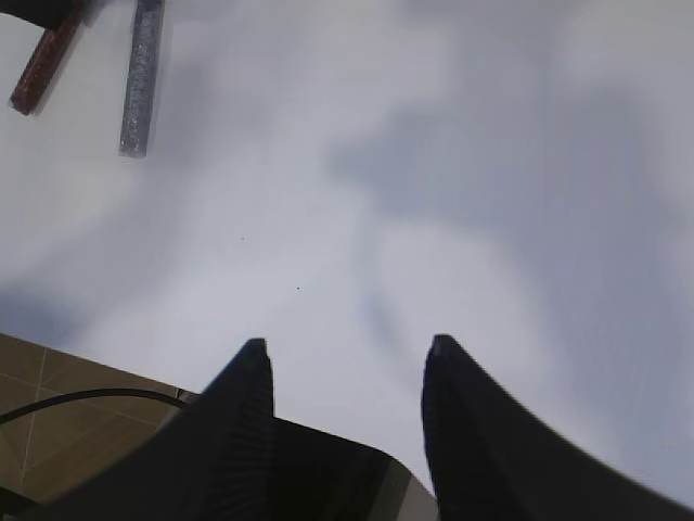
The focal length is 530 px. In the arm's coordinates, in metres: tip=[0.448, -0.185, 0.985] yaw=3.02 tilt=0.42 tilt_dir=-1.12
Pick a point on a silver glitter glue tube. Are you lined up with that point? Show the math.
Silver glitter glue tube: at (133, 102)
Spot straight below the gripper: (417, 255)
Offset right in the image: about -0.184 m
Offset up in the image: about 0.096 m
Image right, in the arm's axes = (cos(yaw), sin(yaw)) = (cos(3.02), sin(3.02)) = (-0.993, 0.121)
Image up, in the arm's axes = (-sin(yaw), cos(yaw)) = (-0.121, -0.993)
Move = offset right * image right + offset up * image up = -0.184 * (-0.993, 0.121) + 0.096 * (-0.121, -0.993) = (0.171, -0.118) m
New position = tip + move = (0.448, -0.185) + (0.171, -0.118) = (0.619, -0.303) m
Distance to move = sqrt(0.171^2 + (-0.118)^2) = 0.208 m
Lined up (within 0.02 m)? 0.208 >= 0.02, so no
